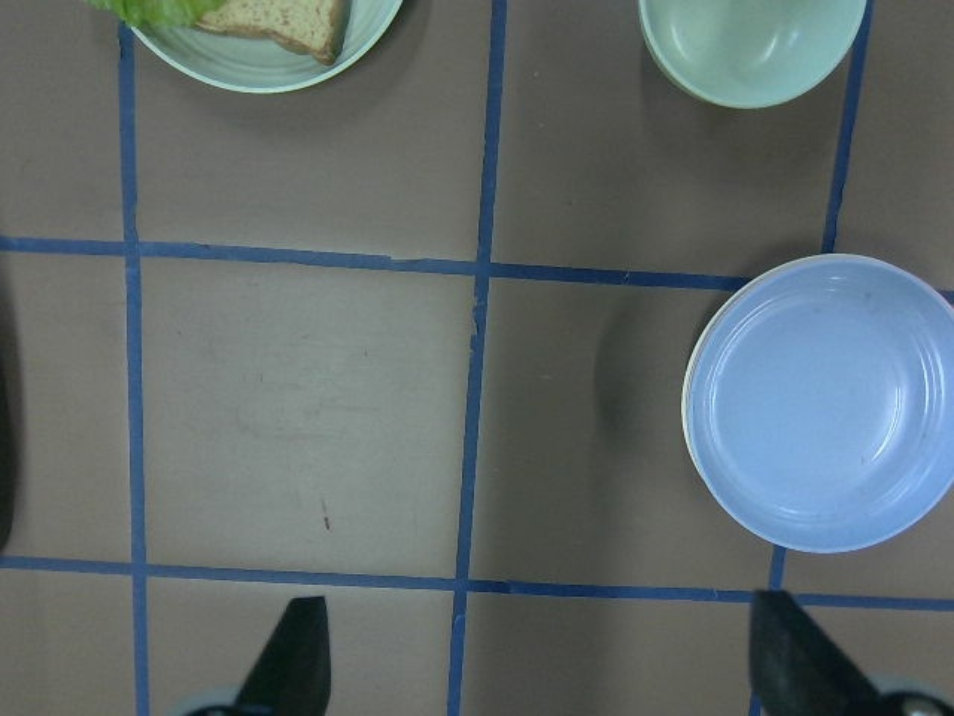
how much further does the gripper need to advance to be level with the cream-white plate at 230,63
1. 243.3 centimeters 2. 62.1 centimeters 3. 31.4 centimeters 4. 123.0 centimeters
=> 3.
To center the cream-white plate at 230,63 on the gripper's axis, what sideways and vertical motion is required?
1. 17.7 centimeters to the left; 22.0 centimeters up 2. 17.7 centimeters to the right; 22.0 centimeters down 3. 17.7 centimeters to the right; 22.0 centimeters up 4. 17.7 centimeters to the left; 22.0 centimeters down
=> 1.
